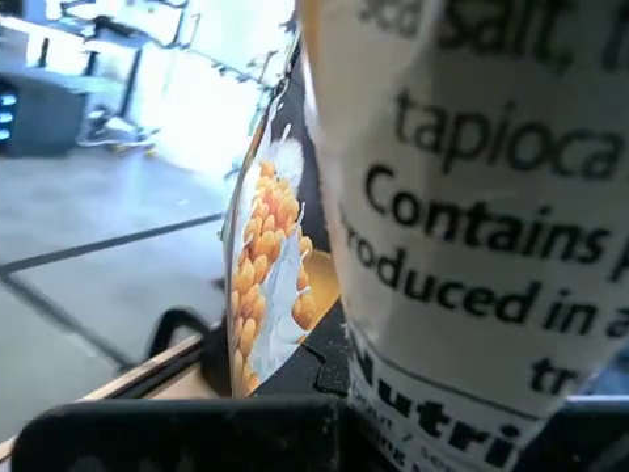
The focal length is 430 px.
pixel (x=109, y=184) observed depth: 326.4 centimetres
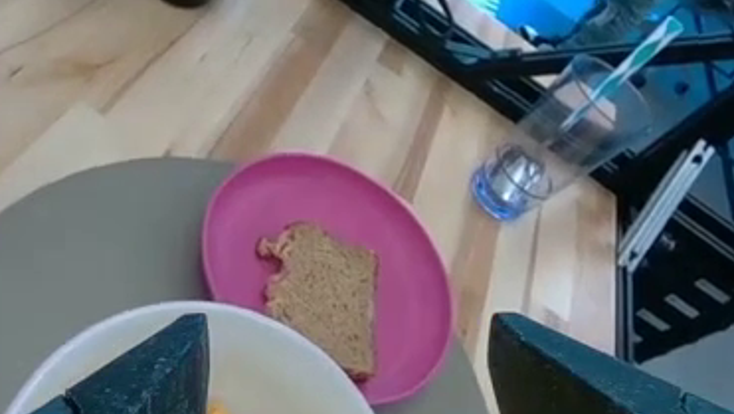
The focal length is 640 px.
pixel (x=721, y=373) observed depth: 257.2 centimetres
